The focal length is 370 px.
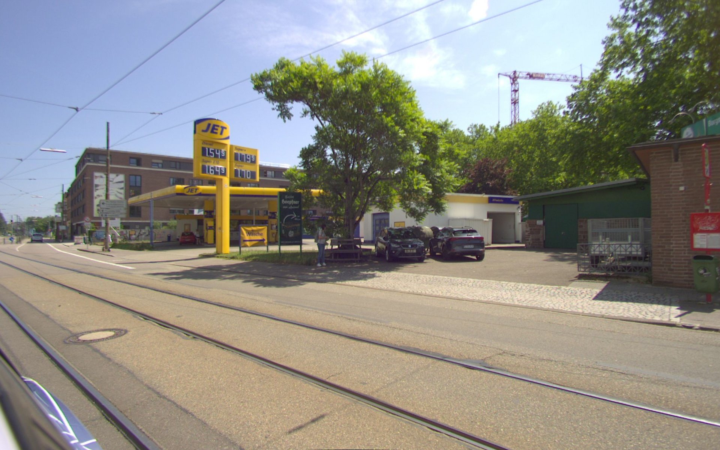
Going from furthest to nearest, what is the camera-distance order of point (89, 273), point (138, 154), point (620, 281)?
point (138, 154) → point (89, 273) → point (620, 281)

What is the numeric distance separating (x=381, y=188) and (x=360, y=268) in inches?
332

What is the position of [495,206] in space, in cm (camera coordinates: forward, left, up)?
(3561, -1342, 159)

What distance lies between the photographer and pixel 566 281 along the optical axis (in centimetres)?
1043

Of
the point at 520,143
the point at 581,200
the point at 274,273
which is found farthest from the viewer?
the point at 520,143

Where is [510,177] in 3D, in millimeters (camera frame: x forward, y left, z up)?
(45729, -19015, 5457)

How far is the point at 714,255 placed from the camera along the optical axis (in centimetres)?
721

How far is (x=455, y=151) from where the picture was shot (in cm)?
1947

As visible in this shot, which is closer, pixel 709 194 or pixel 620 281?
pixel 709 194

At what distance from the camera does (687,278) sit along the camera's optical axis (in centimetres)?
871

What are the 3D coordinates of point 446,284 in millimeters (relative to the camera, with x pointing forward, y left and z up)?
(10676, -2624, -1676)

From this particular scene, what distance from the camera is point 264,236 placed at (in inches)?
857

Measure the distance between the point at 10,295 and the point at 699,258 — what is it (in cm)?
1551

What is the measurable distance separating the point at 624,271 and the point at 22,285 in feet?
56.7

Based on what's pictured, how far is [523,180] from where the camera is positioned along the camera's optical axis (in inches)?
1838

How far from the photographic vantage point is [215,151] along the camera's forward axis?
2235cm

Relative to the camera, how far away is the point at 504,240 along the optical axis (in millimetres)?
38594

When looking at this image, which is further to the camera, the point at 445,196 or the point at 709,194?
the point at 445,196

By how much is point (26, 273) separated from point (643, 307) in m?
20.8

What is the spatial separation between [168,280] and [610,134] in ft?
78.9

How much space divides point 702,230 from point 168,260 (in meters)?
24.5

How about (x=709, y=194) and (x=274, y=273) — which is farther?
(x=274, y=273)

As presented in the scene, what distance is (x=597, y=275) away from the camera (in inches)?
403
